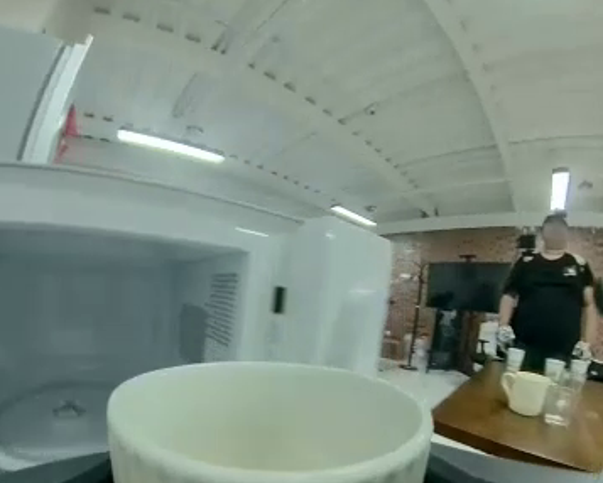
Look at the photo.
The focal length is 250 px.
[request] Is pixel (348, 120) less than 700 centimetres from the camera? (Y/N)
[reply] Y
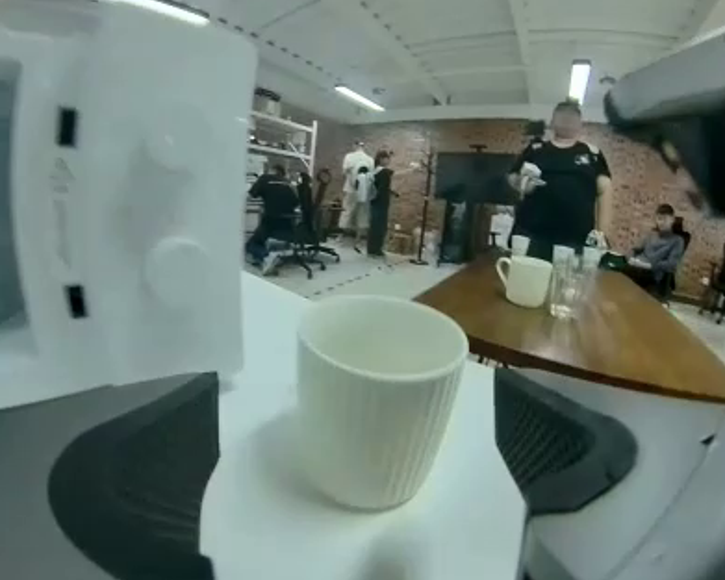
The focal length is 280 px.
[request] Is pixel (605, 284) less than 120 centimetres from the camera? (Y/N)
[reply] Y
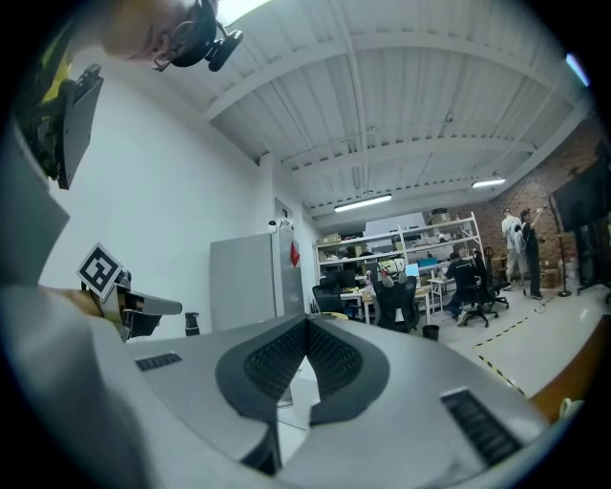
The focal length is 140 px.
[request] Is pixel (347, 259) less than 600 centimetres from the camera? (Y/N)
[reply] Y
